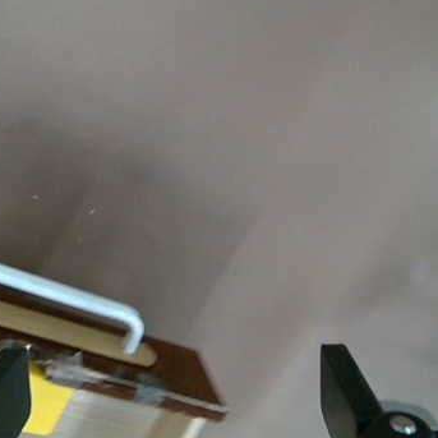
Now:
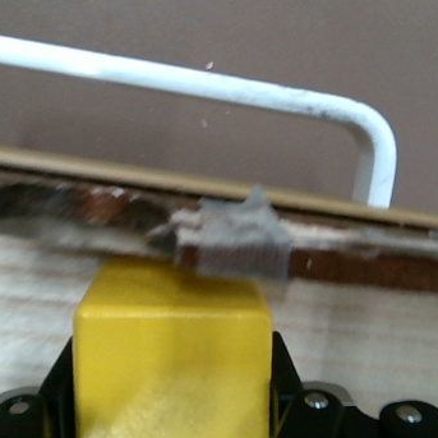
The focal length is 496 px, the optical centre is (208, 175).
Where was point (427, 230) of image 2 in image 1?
[141, 368]
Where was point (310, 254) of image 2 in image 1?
[88, 383]
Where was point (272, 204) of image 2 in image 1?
[85, 354]
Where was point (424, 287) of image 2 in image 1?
[123, 397]
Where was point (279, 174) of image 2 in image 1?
[115, 270]
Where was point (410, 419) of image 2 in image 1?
on the gripper
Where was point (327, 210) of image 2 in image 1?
[104, 358]
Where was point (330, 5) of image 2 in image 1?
[168, 192]
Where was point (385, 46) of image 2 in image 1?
[193, 218]
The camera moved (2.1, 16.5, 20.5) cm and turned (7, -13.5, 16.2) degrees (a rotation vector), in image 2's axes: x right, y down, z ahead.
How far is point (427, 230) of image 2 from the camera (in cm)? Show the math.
Same point in image 1: (141, 368)
Lens distortion: small
Corrected for the turn = (141, 368) rotated by (-7, 13.5, -16.2) degrees = (326, 438)
Parallax in y = 438 - 230 = 208 px
Pixels from centre = 438 - 175 = 263 px
Depth = (focal length * move down - pixels from centre * move ahead) / parallax = (496 * 16.5 - 263 * 20.5) / 208 = (8184 - 5391.5) / 208 = 2792.5 / 208 = 13.4 cm
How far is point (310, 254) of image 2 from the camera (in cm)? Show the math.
Same point in image 1: (88, 383)
Lens distortion: small
Corrected for the turn = (88, 383) rotated by (-7, 13.5, -16.2) degrees = (276, 464)
Parallax in y = 464 - 254 = 210 px
Pixels from centre = 464 - 175 = 289 px
Depth = (focal length * move down - pixels from centre * move ahead) / parallax = (496 * 16.5 - 289 * 20.5) / 210 = (8184 - 5924.5) / 210 = 2259.5 / 210 = 10.8 cm
